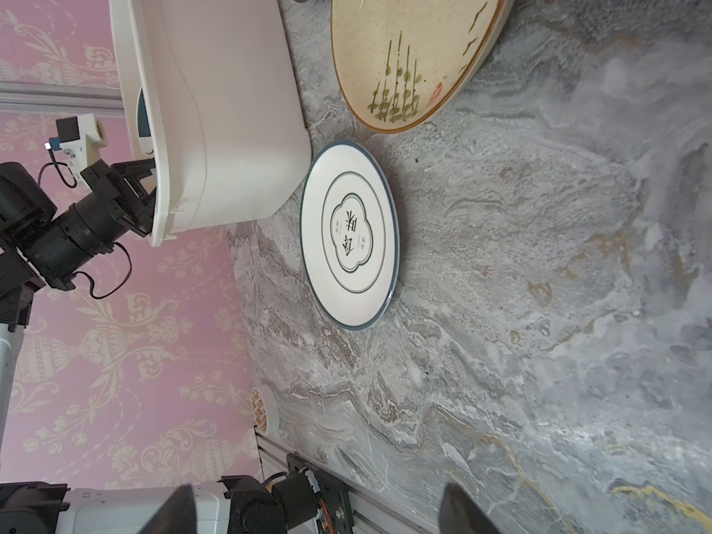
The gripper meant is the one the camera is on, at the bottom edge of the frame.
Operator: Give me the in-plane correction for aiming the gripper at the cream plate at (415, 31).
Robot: 7.5 cm right, 13.3 cm up
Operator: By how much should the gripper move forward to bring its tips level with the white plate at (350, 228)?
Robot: approx. 31.9 cm
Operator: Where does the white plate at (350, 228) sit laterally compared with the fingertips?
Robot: 3.8 cm right
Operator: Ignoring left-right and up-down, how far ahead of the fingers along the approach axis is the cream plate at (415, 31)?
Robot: approx. 26.6 cm
